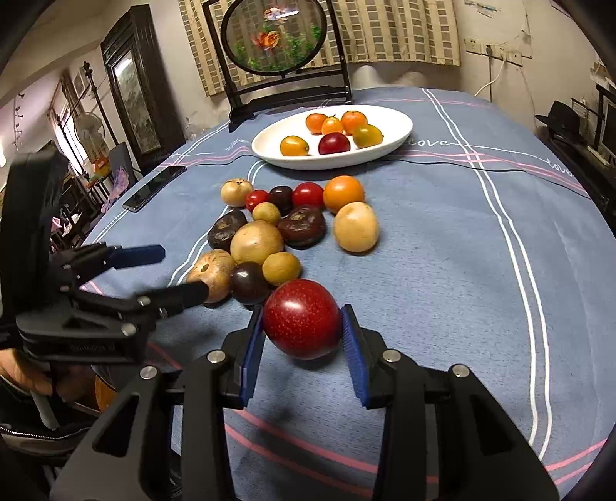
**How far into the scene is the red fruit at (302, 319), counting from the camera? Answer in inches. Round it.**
About 4 inches.

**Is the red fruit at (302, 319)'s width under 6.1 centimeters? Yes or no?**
Yes.

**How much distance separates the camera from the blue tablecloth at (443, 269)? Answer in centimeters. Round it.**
The depth is 15 centimeters.

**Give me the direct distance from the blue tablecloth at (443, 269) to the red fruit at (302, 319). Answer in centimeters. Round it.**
It's about 12 centimeters.

